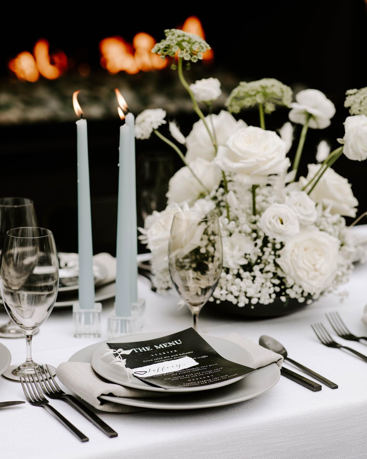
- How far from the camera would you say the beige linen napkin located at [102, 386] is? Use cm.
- Around 108.5 centimetres.
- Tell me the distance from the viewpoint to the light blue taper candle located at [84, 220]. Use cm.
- Around 134.3 centimetres.
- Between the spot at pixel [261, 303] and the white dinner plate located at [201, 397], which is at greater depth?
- The spot at pixel [261, 303].
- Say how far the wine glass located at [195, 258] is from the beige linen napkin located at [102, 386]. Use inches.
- Around 9.8 inches.
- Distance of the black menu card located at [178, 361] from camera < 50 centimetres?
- Nope.
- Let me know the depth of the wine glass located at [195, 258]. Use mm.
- Around 1250 millimetres.
